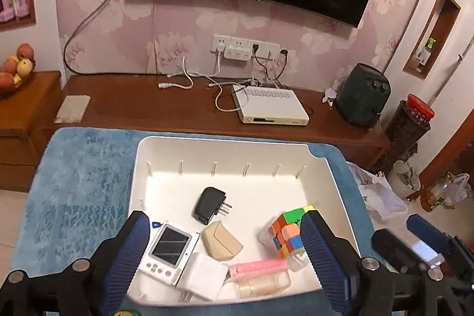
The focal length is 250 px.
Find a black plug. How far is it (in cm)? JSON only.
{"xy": [208, 205], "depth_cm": 37.5}
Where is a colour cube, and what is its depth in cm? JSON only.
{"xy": [287, 229], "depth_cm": 30.2}
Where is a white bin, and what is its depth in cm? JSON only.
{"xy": [158, 147], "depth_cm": 37.9}
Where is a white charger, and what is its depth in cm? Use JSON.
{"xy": [204, 276], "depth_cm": 29.7}
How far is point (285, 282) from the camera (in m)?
0.327
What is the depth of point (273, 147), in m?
0.408
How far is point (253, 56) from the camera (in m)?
1.128
